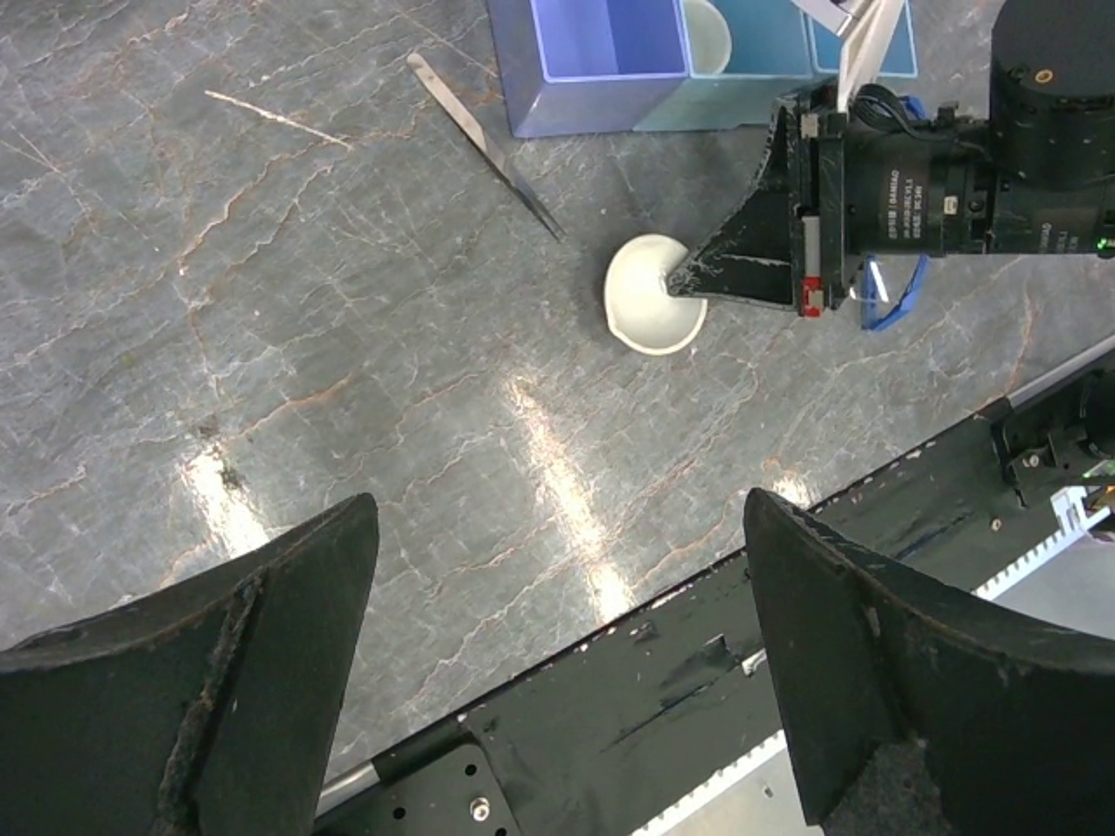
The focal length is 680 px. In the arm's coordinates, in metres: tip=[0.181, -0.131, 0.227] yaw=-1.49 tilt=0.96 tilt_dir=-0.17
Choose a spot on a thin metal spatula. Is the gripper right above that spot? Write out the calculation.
Thin metal spatula: pixel (497, 157)
Going straight down, the gripper lands at: (428, 471)
Gap right in the image ≈ 0.036 m
Gap up in the image ≈ 0.170 m
Image right, in the arm's axes = (cos(yaw), sin(yaw)) = (cos(-1.49), sin(-1.49)) = (0.081, -0.997)
Image up, in the arm's axes = (-sin(yaw), cos(yaw)) = (0.997, 0.081)
Move = gap right × image right + gap up × image up = 0.036 × (0.081, -0.997) + 0.170 × (0.997, 0.081) = (0.172, -0.022) m
New position = tip + move = (0.181, -0.131) + (0.172, -0.022) = (0.353, -0.153) m
Length of the move = √(0.172² + (-0.022)²) = 0.173 m
Lined up (within 0.02 m)? 0.173 ≥ 0.02, so no
